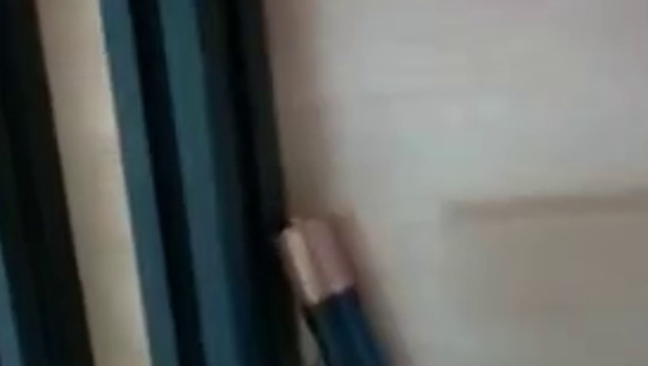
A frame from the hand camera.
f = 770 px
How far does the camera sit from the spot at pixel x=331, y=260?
5 in
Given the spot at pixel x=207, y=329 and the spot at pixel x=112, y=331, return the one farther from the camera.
the spot at pixel x=112, y=331
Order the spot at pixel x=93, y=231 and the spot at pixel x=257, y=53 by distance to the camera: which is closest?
the spot at pixel x=257, y=53
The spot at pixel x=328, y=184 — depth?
5 in
